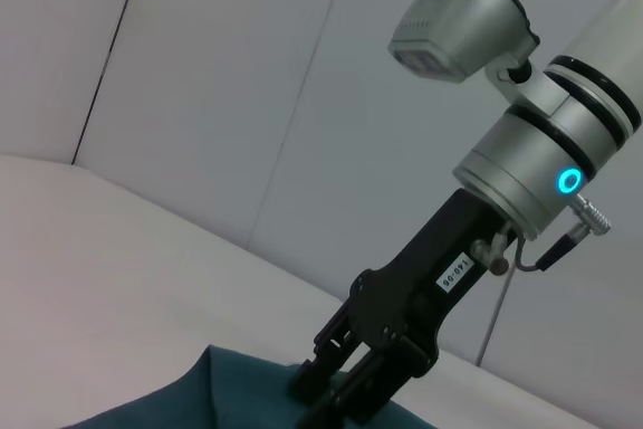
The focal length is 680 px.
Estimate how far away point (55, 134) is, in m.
1.166
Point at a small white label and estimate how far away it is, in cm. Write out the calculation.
Pixel: (454, 276)
Endpoints: (441, 288), (468, 257)
Apparent span = √((468 - 441)² + (288 - 257)²) = 41 px
Actual span ≈ 2.5 cm
Depth = focal length · actual span / apparent span = 680 · 2.5 / 41 = 41.5 cm
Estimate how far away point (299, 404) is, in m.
0.487
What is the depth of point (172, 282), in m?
0.753
